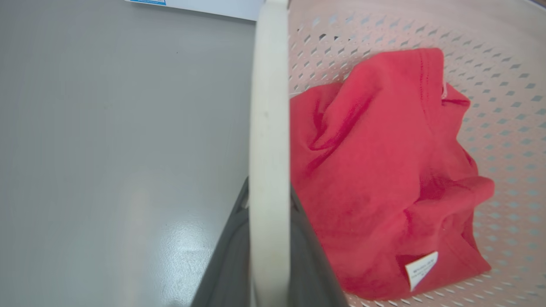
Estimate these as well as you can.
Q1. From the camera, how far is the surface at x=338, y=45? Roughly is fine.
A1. The depth is 6 in.

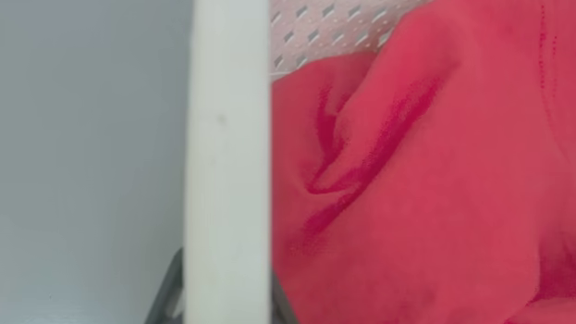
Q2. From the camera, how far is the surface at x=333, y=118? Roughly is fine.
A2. The depth is 7 in.

